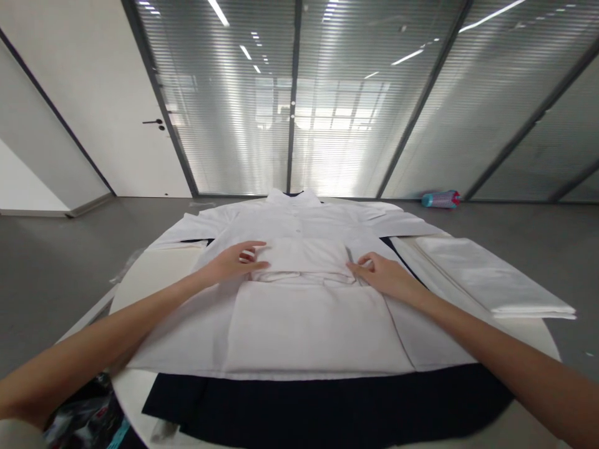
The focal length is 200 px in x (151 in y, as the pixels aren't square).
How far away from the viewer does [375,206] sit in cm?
67.4

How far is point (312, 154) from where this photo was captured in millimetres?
4345

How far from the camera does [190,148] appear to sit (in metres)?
2.826

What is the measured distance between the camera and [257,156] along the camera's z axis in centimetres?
470.5

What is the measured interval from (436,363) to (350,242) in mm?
307

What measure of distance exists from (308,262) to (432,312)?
20.9cm

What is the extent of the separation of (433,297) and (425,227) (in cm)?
38.4

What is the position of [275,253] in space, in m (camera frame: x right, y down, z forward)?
(-0.051, 0.079, 0.406)

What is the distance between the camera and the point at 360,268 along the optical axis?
37.8cm

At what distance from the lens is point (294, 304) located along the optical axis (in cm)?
31.6

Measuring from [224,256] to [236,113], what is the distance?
13.580ft

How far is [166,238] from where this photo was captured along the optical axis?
0.486m

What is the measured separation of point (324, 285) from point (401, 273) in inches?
5.25

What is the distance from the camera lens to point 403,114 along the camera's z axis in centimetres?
331.8

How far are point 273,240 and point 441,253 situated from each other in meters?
0.376

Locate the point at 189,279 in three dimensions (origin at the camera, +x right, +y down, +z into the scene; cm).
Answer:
(-16.9, 11.1, 29.0)

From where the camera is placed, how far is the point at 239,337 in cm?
26.1

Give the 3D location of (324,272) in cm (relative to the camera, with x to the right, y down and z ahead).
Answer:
(4.7, 12.4, 39.0)
